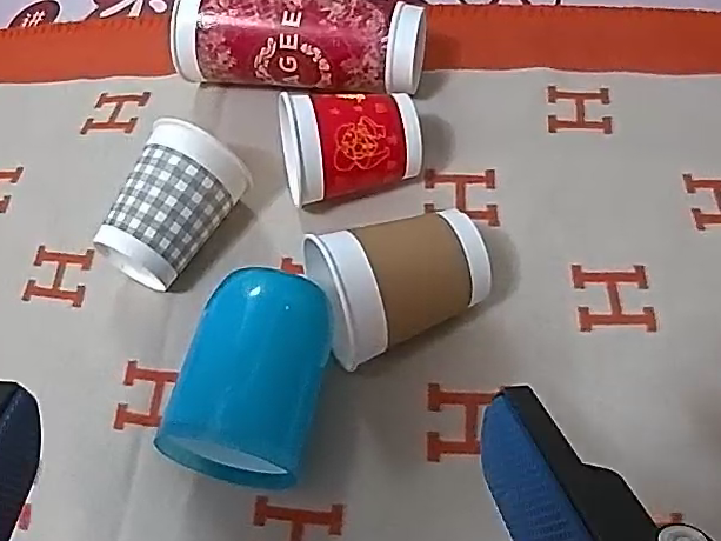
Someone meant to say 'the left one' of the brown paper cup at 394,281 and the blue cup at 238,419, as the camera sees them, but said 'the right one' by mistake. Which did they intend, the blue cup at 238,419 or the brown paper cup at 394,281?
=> the blue cup
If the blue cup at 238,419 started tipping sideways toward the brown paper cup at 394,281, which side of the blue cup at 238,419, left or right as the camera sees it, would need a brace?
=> right
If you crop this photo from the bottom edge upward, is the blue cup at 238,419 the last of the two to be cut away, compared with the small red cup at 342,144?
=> no
